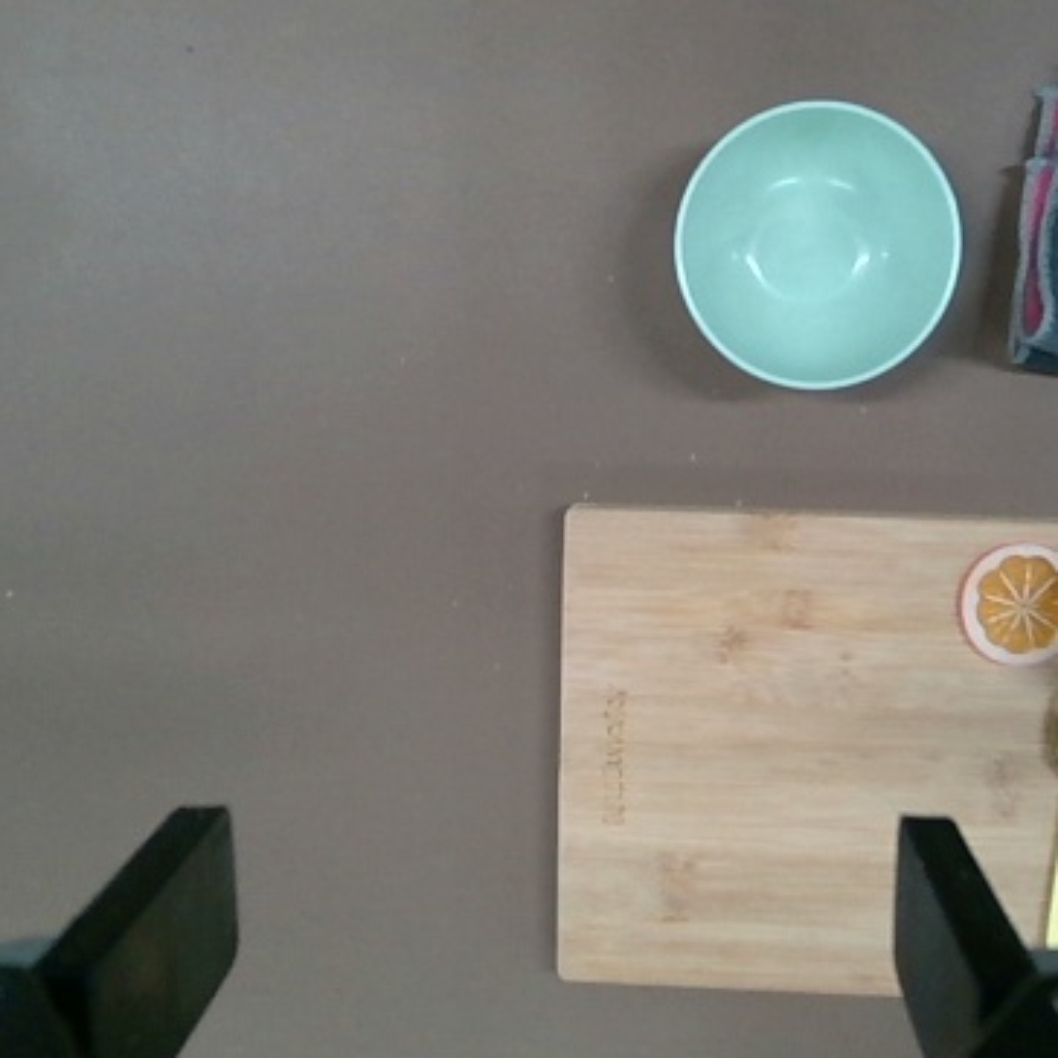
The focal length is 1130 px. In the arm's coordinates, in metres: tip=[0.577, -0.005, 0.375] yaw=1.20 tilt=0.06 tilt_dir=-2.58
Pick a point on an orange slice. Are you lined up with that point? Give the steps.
Orange slice: pixel (1021, 600)
Going straight down, the gripper lands at: (655, 491)
Gap right in the image ≈ 0.170 m
Gap up in the image ≈ -0.050 m
Image right, in the arm's axes = (cos(yaw), sin(yaw)) = (cos(1.20), sin(1.20)) = (0.362, 0.932)
Image up, in the arm's axes = (-sin(yaw), cos(yaw)) = (-0.932, 0.362)
Move = gap right × image right + gap up × image up = 0.170 × (0.362, 0.932) + (-0.050) × (-0.932, 0.362) = (0.108, 0.140) m
New position = tip + move = (0.577, -0.005) + (0.108, 0.140) = (0.685, 0.135) m
Distance to move = √(0.108² + 0.140²) = 0.177 m
Lined up (within 0.02 m)? 0.177 ≥ 0.02, so no
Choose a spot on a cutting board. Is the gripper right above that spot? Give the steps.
Cutting board: pixel (780, 696)
Going straight down, the gripper lands at: (655, 491)
Gap right in the image ≈ 0.059 m
Gap up in the image ≈ -0.097 m
Image right, in the arm's axes = (cos(yaw), sin(yaw)) = (cos(1.20), sin(1.20)) = (0.362, 0.932)
Image up, in the arm's axes = (-sin(yaw), cos(yaw)) = (-0.932, 0.362)
Move = gap right × image right + gap up × image up = 0.059 × (0.362, 0.932) + (-0.097) × (-0.932, 0.362) = (0.112, 0.020) m
New position = tip + move = (0.577, -0.005) + (0.112, 0.020) = (0.689, 0.015) m
Distance to move = √(0.112² + 0.020²) = 0.114 m
Lined up (within 0.02 m)? 0.114 ≥ 0.02, so no
